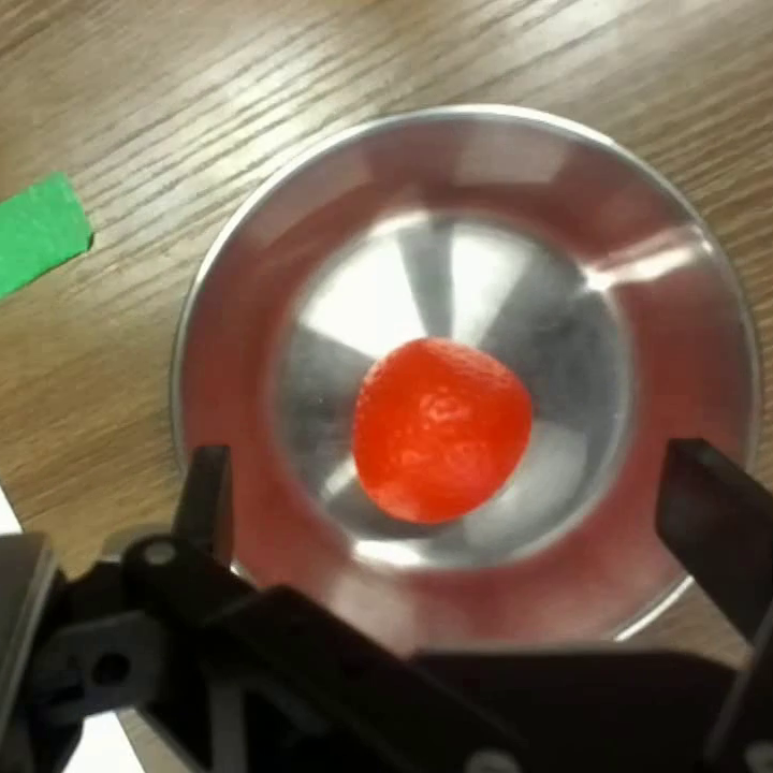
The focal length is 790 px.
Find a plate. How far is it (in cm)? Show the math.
Location: (566, 312)
Opposite edges: (170, 388), (758, 366)
Size in the image = sqrt((758 - 170)^2 + (388 - 366)^2) = 588 px
Real size ≈ 14.7 cm
Distance from the camera = focal length * real size / size in the image = 790 * 14.7 / 588 = 19.8 cm
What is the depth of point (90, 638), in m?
0.108
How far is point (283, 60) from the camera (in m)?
0.213
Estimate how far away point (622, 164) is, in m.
0.184
